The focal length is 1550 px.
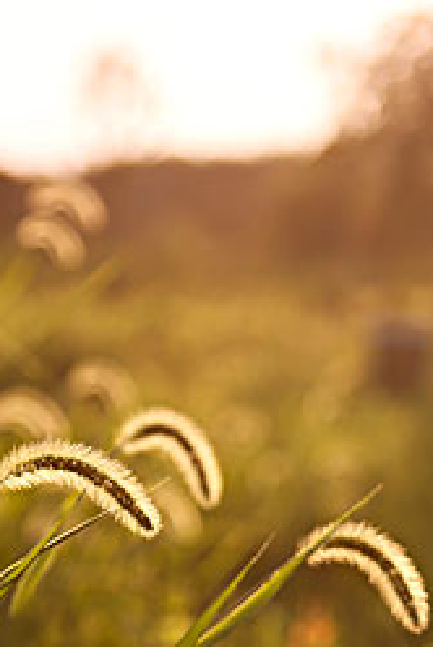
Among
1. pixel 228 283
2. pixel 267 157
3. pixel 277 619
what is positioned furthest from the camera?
pixel 267 157

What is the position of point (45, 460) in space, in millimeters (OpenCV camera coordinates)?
(-162, 130, 1461)

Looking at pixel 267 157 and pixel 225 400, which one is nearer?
pixel 225 400

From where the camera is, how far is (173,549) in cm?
566

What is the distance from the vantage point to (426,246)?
81.6 ft

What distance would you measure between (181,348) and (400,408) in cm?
238

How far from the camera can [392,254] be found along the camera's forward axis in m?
24.5

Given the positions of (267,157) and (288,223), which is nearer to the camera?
(288,223)

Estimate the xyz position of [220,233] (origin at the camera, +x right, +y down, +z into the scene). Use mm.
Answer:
(80, -1828, 31820)

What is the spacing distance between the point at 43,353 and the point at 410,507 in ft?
10.00

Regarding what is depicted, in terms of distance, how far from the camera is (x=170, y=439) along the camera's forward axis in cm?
171

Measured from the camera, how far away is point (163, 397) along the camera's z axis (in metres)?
7.55

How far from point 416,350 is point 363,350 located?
0.69 m

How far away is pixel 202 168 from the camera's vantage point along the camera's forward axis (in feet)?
115

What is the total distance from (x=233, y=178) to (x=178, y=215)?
8.56 ft

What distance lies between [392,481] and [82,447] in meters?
6.34

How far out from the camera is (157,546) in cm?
551

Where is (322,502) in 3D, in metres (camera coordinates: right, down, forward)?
(0.47, 0.80, 6.92)

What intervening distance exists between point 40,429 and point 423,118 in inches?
490

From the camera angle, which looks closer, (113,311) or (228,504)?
(228,504)

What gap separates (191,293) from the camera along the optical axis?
18.3 meters

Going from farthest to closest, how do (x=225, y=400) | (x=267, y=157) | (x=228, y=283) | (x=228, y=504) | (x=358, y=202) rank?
(x=267, y=157)
(x=358, y=202)
(x=228, y=283)
(x=225, y=400)
(x=228, y=504)

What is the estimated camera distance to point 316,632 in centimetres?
485
